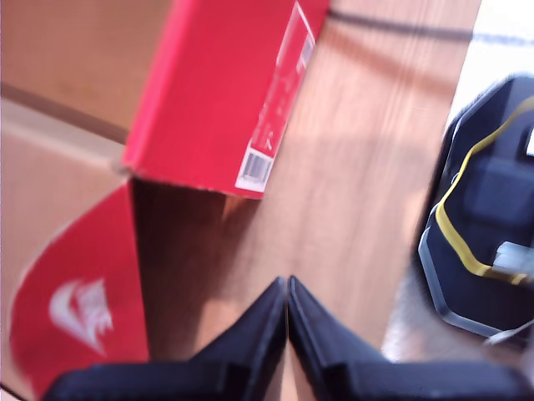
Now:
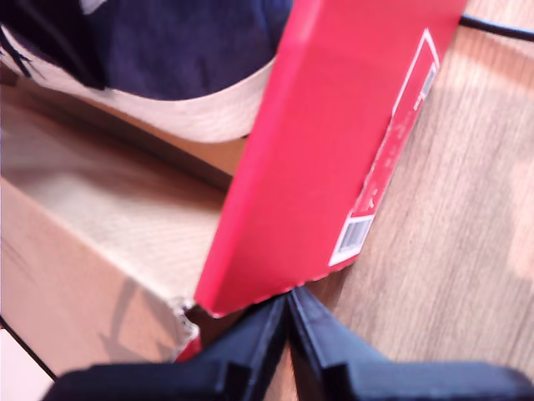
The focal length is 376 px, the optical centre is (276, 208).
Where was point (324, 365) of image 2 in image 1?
on the gripper
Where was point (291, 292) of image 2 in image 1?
on the gripper
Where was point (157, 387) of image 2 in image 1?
on the gripper
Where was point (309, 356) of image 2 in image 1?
on the gripper
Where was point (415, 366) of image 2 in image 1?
on the gripper
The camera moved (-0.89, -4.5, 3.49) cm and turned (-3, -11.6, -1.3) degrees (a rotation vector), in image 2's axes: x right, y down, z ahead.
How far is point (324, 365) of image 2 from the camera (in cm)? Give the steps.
Match in image 1: it moves with the camera, so can't triangulate
Depth ≈ 7.7 cm
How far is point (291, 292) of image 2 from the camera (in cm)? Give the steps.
Match in image 1: it moves with the camera, so can't triangulate
Depth ≈ 11.6 cm
